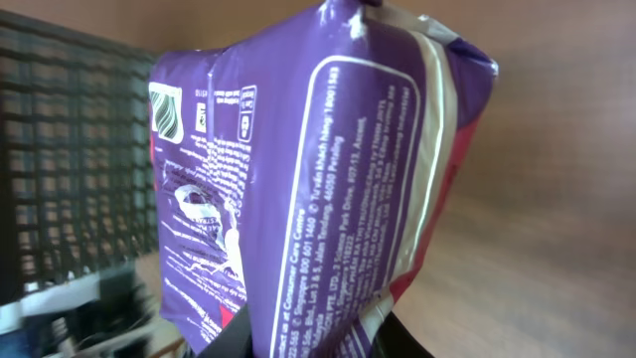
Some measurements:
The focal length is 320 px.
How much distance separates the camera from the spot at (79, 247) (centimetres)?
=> The camera is 48.3 centimetres from the spot at (79, 247).
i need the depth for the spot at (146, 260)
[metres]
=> That's 0.826 metres.
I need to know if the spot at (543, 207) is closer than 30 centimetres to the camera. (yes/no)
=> Yes
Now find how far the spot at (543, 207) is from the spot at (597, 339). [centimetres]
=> That's roughly 8.6 centimetres.
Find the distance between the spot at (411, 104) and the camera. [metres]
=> 0.058 metres from the camera.
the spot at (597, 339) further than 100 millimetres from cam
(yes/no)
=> Yes
